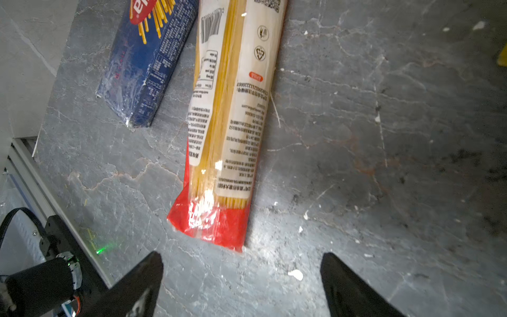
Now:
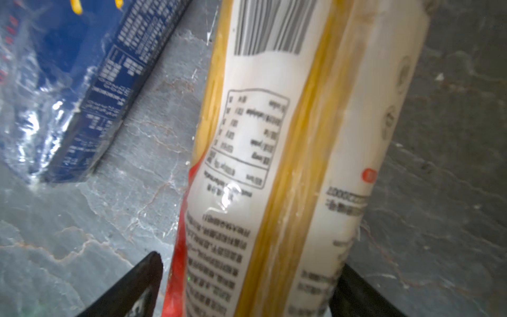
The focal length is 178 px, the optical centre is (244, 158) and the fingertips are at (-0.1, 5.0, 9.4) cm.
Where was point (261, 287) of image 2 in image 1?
[214, 129]
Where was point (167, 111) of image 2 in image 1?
[183, 84]
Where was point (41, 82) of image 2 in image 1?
[132, 74]
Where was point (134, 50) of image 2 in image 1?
[166, 55]
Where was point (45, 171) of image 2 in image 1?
[132, 115]
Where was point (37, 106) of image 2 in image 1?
[130, 85]
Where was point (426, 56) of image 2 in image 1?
[297, 24]
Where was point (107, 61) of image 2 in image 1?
[155, 60]
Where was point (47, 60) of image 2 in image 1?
[134, 64]
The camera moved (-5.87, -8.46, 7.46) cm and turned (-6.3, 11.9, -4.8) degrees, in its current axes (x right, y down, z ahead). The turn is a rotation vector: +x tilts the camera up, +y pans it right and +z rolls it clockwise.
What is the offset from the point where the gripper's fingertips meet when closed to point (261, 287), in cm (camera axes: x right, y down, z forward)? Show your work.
In image 1: (214, 129)
Lens distortion: small
Without the rotation = (214, 129) rotated by (6.3, -11.9, 4.8) degrees = (176, 102)
Disparity in y = 102 - 287 = -185 px
Pixels from centre = 102 - 158 = -56 px
Depth = (focal length × move down - pixels from centre × move ahead) / disparity = (178 × (-8.46) - (-56) × 7.46) / (-185) = (-1505.88 - (-417.76)) / (-185) = -1088.12 / (-185) = 5.9 cm
Right of the camera ≈ 0.6 cm
Down from the camera ≈ 4.0 cm
Offset = (right, down, depth) - fingertips = (0.6, 4.0, 5.9) - (-0.1, 5.0, 9.4) = (0.7, -1.0, -3.5) cm
Between the fingers? no
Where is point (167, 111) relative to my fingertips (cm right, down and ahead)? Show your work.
In image 1: (183, 84)
Lens distortion: small, but non-square pixels can throw off triangulation
Depth by eye ≈ 10.9 cm
Right of the camera ≈ -4.7 cm
Down from the camera ≈ -2.7 cm
Offset = (right, down, depth) - fingertips = (-4.7, -2.7, 10.9) - (-0.1, 5.0, 9.4) = (-4.6, -7.7, 1.5) cm
Between the fingers? no
